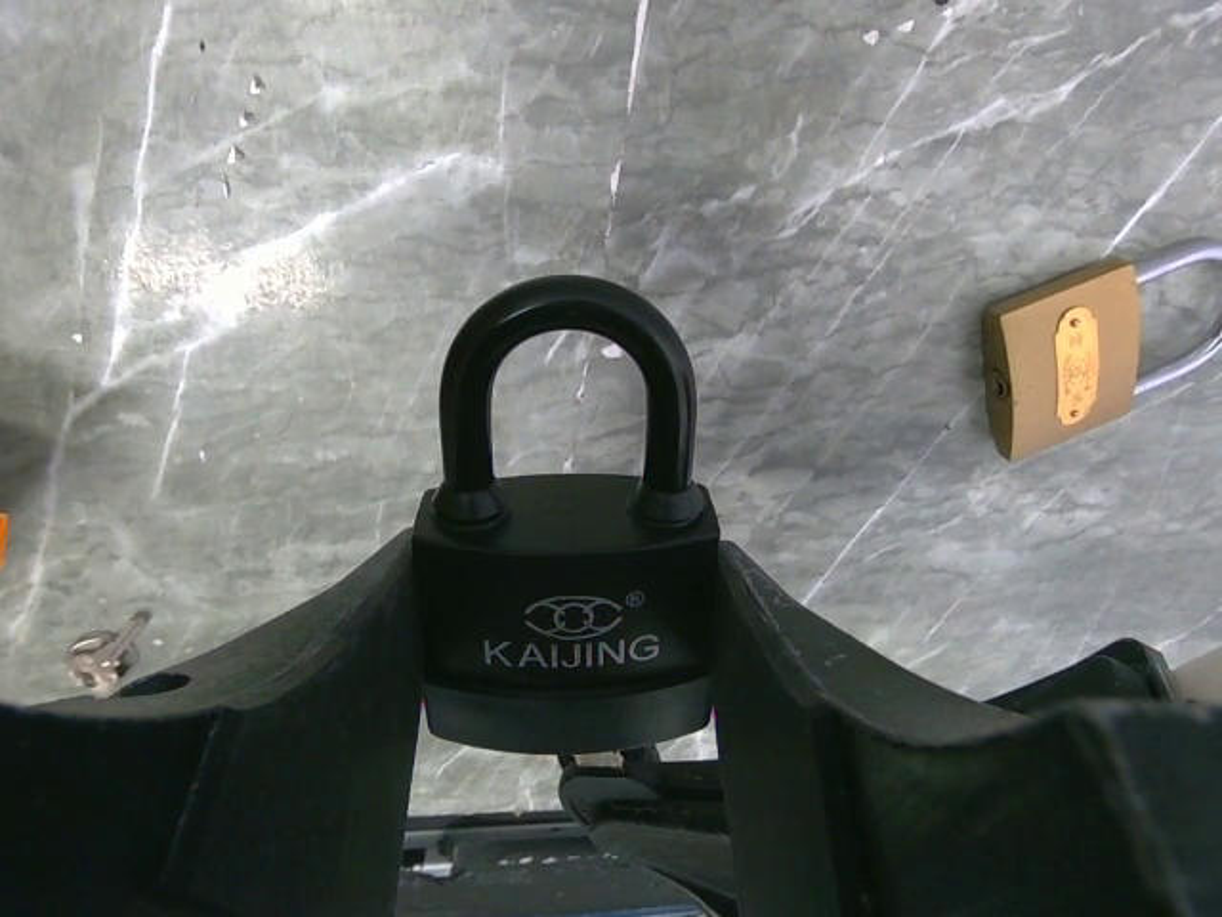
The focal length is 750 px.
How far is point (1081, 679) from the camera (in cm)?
15.6
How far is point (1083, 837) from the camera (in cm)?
3.7
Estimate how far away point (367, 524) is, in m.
0.28
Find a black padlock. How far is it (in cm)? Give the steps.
Pixel: (566, 583)
Edge pixels: (566, 277), (566, 751)
Size in pixels = 751 - 277 = 474 px
Actual size ~ 8.3 cm
Depth = focal length * actual size / size in pixels = 750 * 8.3 / 474 = 13.1 cm
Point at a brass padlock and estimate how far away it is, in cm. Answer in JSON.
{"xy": [1062, 342], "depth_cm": 26.6}
